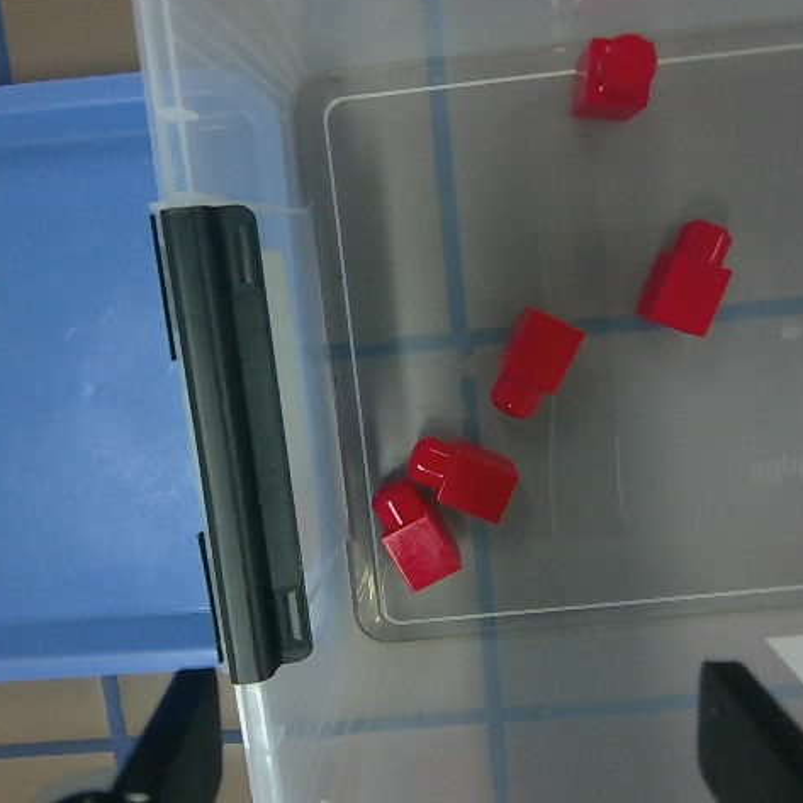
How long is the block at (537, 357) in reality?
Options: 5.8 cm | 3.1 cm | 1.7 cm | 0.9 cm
5.8 cm
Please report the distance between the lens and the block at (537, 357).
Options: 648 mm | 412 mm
412 mm
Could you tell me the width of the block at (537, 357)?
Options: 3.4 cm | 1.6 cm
3.4 cm
